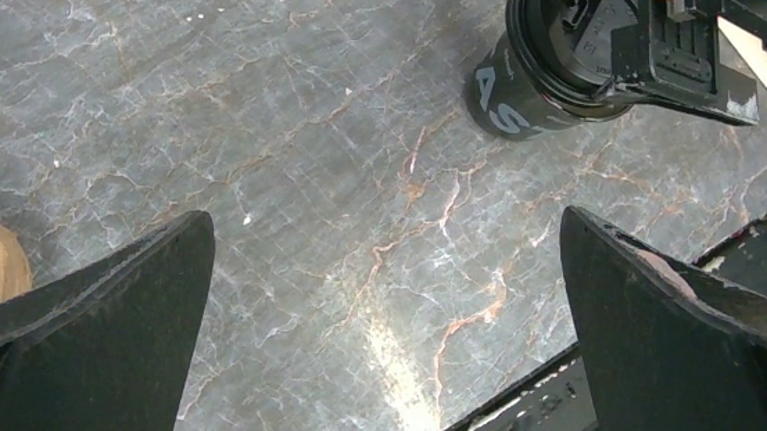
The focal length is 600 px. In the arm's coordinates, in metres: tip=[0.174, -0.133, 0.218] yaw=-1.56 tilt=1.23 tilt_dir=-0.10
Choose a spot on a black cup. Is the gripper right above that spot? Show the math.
Black cup: at (536, 89)
Where the gripper would land: (271, 296)
Offset right in the picture: about 0.127 m
Offset up in the picture: about 0.107 m
Picture right, in the arm's axes = (cos(yaw), sin(yaw)) = (cos(-1.56), sin(-1.56)) = (0.011, -1.000)
Picture up, in the arm's axes = (-sin(yaw), cos(yaw)) = (1.000, 0.011)
Move = offset right * picture right + offset up * picture up = 0.127 * (0.011, -1.000) + 0.107 * (1.000, 0.011) = (0.108, -0.126) m
Target = tip + move = (0.174, -0.133) + (0.108, -0.126) = (0.282, -0.259) m
Length of the move = sqrt(0.108^2 + (-0.126)^2) = 0.166 m
Lined up (within 0.02 m)? 0.166 >= 0.02, so no
